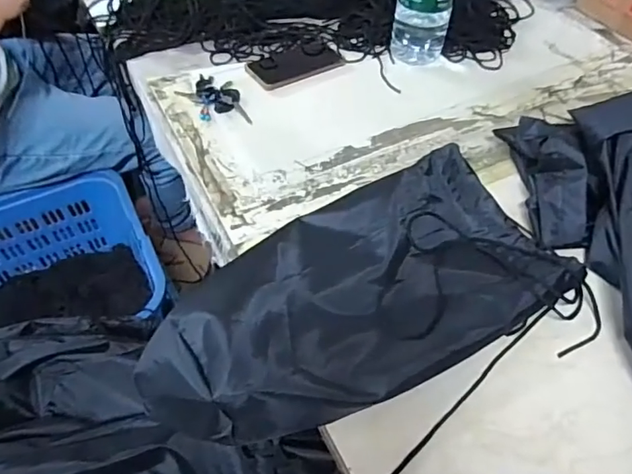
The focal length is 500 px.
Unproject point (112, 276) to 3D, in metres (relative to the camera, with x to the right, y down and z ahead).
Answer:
(-0.476, 0.092, 1.164)

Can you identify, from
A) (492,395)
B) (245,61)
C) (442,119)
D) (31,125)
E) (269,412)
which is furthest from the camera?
(31,125)

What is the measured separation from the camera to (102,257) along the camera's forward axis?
1171 millimetres

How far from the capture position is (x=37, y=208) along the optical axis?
1062mm

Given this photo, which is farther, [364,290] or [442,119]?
[442,119]

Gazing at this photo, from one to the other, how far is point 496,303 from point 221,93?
1.643 feet

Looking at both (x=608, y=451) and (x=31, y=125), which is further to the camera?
(x=31, y=125)

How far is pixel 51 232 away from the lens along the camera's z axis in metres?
1.11

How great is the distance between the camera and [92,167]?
103.3cm

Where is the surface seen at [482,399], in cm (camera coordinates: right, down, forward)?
(16.1, 15.7, 48.1)

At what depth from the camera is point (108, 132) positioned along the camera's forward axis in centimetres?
100.7

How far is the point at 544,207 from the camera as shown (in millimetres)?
600

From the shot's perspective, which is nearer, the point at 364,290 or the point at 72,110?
the point at 364,290

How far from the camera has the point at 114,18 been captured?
0.91m

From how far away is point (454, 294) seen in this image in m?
0.53

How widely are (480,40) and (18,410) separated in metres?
0.90

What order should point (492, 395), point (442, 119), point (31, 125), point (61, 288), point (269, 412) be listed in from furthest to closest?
point (61, 288)
point (31, 125)
point (442, 119)
point (492, 395)
point (269, 412)

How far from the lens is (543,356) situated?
20.18 inches

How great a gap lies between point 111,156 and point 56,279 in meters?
0.35

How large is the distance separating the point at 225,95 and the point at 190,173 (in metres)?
0.16

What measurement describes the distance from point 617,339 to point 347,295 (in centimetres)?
28.8

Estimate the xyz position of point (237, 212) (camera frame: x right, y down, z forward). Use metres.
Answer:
(-0.098, -0.031, 0.628)

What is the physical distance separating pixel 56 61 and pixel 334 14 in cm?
62.9
